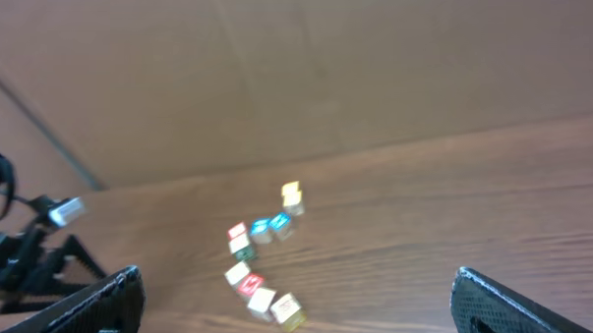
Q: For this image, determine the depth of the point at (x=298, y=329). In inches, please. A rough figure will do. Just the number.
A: 17
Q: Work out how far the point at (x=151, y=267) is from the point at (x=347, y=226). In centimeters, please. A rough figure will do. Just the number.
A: 39
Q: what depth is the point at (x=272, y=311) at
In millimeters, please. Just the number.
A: 439
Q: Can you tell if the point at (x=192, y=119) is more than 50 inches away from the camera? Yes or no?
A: no
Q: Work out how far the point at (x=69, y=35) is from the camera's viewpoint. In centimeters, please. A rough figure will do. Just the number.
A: 68
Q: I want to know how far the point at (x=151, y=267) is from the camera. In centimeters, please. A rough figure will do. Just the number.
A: 62
